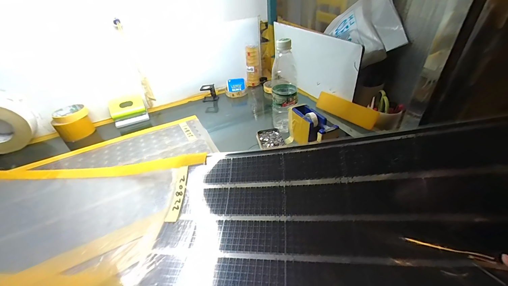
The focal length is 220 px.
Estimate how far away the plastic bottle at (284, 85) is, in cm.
54.2
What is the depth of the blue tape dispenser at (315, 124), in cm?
51.0
